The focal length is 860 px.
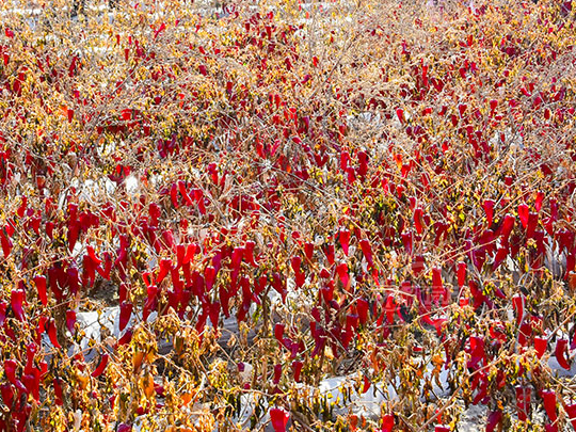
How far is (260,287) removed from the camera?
289 centimetres

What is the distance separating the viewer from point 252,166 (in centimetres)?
380

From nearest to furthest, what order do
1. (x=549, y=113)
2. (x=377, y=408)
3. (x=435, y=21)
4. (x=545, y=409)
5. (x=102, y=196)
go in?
(x=545, y=409), (x=377, y=408), (x=102, y=196), (x=549, y=113), (x=435, y=21)

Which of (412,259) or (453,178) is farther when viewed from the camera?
(453,178)

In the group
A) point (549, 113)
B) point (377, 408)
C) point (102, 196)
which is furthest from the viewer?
point (549, 113)

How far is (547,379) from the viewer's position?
242 centimetres

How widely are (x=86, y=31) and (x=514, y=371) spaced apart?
4719 millimetres

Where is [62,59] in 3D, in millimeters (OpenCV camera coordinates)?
(-1477, -1028, 5478)

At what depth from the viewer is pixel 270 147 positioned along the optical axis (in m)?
4.11

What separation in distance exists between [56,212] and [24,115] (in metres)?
1.19

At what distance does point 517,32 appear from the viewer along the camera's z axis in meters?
6.31

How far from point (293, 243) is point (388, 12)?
176 inches

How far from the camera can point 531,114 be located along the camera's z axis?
4.38 m

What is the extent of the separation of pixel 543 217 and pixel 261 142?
137 centimetres

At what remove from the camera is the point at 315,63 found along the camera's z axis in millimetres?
5126

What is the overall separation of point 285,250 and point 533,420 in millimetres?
1013

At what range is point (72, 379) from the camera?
2.31 meters

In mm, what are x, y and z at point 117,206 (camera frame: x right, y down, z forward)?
(-637, -36, 3167)

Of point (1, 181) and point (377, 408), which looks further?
point (1, 181)

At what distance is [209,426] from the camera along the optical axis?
2.06 metres

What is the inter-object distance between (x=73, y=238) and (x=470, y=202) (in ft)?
5.06

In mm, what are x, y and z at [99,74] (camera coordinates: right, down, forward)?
(-1140, -860, 5091)

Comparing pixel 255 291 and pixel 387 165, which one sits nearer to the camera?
pixel 255 291
